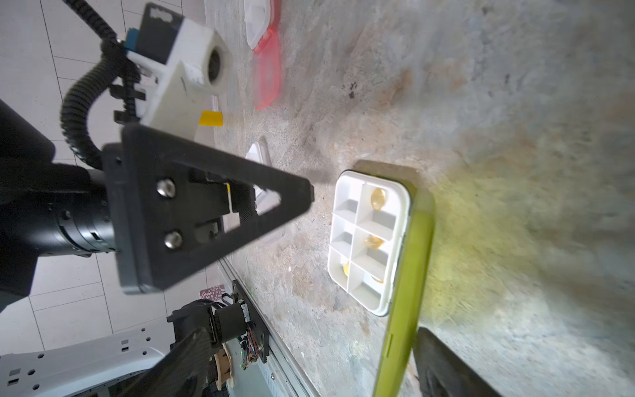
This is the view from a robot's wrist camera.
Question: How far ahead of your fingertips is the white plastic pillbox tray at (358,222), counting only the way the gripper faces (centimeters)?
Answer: 9.3

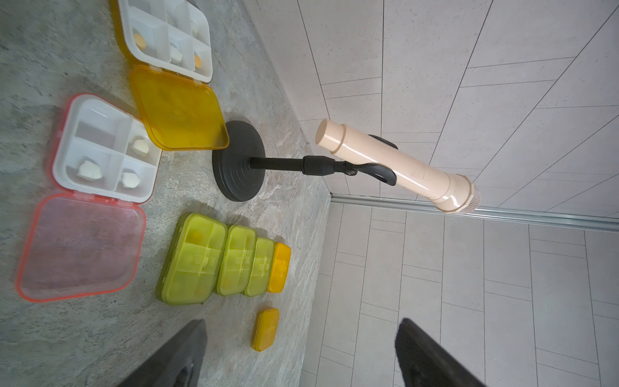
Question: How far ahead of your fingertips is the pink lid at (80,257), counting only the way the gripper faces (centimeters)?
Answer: 6.9

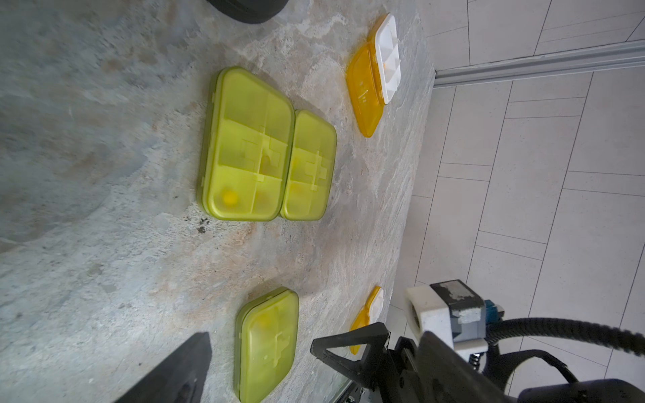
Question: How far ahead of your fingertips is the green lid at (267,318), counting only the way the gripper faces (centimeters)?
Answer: 8.7

